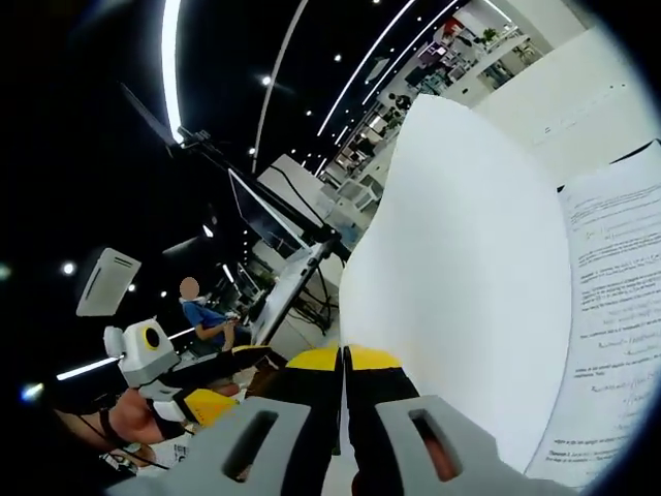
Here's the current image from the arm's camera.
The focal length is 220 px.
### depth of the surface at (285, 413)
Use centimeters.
Maybe 5.3 centimeters.

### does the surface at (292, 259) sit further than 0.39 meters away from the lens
Yes.

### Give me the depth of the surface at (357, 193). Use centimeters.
Around 316.8 centimeters.

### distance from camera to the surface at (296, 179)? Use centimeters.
Around 442.6 centimeters.

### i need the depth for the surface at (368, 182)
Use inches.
Its depth is about 119.4 inches.

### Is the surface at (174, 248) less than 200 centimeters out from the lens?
Yes.

